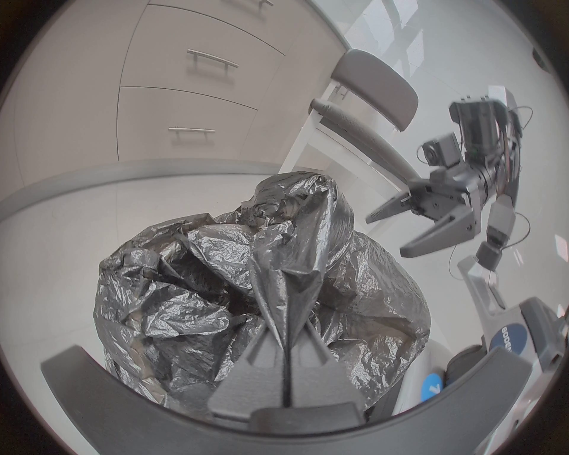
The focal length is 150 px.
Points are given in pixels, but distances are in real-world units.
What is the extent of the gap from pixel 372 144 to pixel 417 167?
0.819 metres

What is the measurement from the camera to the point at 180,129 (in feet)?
1.187

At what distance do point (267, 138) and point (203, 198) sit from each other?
0.377 m

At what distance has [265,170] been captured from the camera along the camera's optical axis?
824mm

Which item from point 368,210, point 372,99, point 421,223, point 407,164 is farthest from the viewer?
point 368,210

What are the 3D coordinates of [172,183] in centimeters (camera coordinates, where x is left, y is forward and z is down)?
(42.8, 49.7, -16.8)

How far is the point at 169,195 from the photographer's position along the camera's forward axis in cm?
45.7

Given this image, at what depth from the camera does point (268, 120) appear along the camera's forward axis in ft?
1.802

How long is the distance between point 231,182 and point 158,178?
0.318m

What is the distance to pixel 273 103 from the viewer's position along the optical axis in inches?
19.46

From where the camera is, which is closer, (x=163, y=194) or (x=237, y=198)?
(x=163, y=194)

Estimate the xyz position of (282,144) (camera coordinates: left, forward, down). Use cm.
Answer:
(1.0, 70.6, -41.1)

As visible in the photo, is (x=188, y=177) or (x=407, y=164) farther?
(x=188, y=177)

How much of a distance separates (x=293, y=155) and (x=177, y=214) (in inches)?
15.52

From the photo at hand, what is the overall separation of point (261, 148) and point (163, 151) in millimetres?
405

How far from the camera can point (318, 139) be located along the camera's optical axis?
0.305 m

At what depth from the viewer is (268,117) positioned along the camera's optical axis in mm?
537

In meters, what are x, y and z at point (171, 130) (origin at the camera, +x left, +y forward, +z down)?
(0.341, 0.352, -0.295)

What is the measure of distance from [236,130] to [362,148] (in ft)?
1.486

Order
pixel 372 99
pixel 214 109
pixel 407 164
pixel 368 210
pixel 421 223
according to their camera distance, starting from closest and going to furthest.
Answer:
pixel 407 164
pixel 214 109
pixel 372 99
pixel 421 223
pixel 368 210

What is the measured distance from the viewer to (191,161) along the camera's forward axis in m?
0.506

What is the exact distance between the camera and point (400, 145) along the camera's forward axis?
76.9 centimetres
